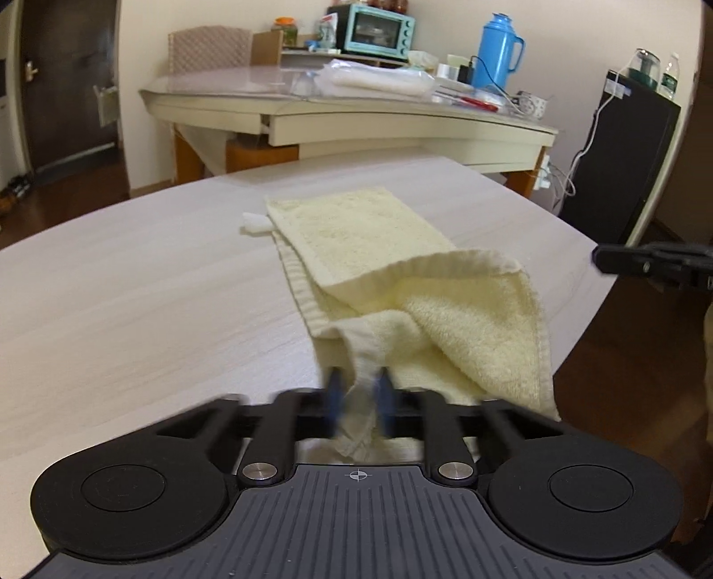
Given the cream desk @ (357, 120) and the light wooden table @ (133, 285), the farther one from the lens is the cream desk.
Given the teal oven @ (376, 29) and the pale yellow towel @ (374, 249), the farther one from the lens is the teal oven.
Given the small white scrap @ (255, 223) and the blue thermos @ (494, 51), the farther one from the lens is the blue thermos.
Given the point at (506, 145) and the point at (379, 70), the farther one from the lens is the point at (506, 145).
Given the point at (295, 283) and the black cabinet @ (624, 155), the farther one from the lens is the black cabinet @ (624, 155).
Given the point at (388, 395) and the point at (461, 187), the farther one from the lens is the point at (461, 187).
